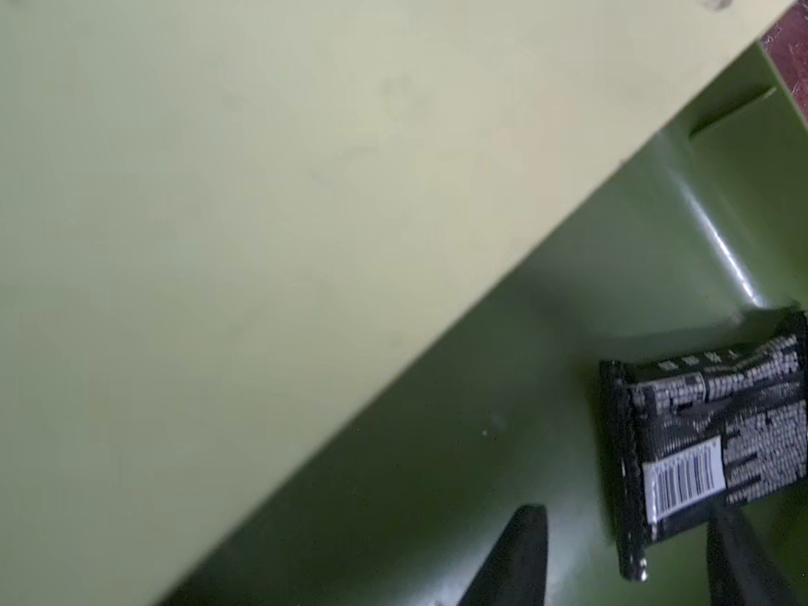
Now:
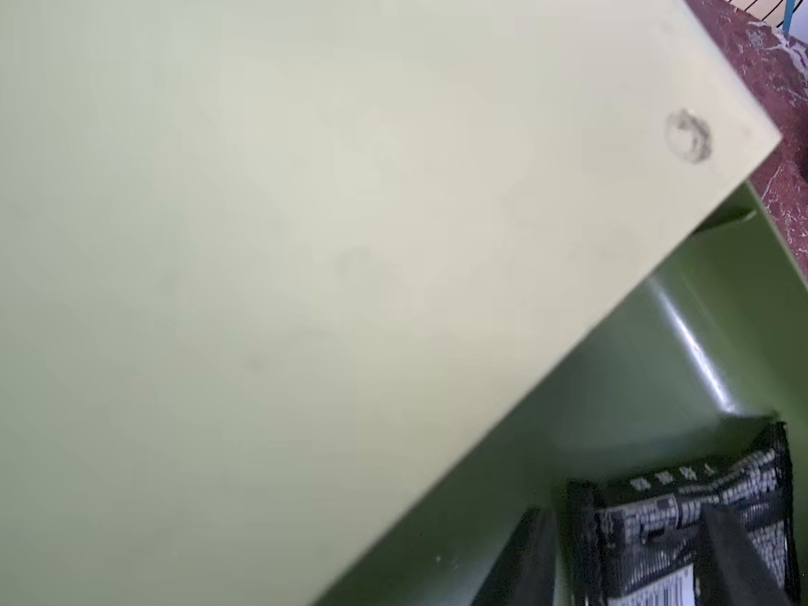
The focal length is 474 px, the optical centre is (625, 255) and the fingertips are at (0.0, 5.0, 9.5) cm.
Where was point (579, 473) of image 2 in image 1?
[610, 356]
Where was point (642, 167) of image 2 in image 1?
[662, 15]
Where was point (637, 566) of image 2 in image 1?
[669, 435]
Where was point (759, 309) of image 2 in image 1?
[777, 193]
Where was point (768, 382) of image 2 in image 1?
[791, 275]
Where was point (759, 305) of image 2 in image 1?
[777, 188]
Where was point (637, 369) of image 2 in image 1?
[663, 263]
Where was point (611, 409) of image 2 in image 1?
[639, 299]
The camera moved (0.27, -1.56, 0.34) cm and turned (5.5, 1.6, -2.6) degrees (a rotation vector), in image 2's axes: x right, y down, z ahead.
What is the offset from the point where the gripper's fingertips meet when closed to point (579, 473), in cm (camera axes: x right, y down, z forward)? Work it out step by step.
In image 1: (610, 356)
Lens distortion: small, but non-square pixels can throw off triangulation
Estimated depth ≈ 13.0 cm
Right of the camera ≈ -1.3 cm
Down from the camera ≈ 5.6 cm
Offset = (right, down, depth) - fingertips = (-1.3, 5.6, 13.0) - (0.0, 5.0, 9.5) = (-1.3, 0.6, 3.5) cm
Would the fingertips close on that exact spot? no
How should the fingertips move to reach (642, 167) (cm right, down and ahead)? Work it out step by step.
In image 1: (662, 15)
Lens distortion: small, but non-square pixels can throw off triangulation
Estimated depth ≈ 7.7 cm
Right of the camera = (x - centre x) × depth / focal length = (642 - 625) × 7.7 / 474 = 0.3 cm
Down from the camera = (y - centre y) × depth / focal length = (167 - 255) × 7.7 / 474 = -1.4 cm
Offset = (right, down, depth) - fingertips = (0.3, -1.4, 7.7) - (0.0, 5.0, 9.5) = (0.3, -6.4, -1.8) cm
Would the fingertips close on that exact spot? no
